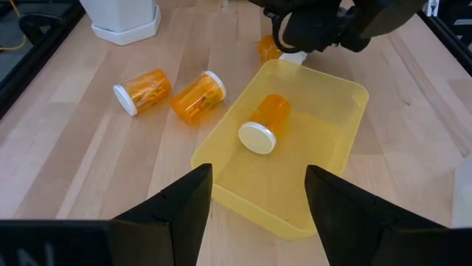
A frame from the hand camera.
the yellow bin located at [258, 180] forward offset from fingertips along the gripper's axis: 147 mm
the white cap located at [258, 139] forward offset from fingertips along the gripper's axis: 164 mm
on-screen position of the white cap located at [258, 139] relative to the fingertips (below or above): above
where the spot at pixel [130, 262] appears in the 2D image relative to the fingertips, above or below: below
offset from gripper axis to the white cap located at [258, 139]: right: 13 mm, down: 44 mm
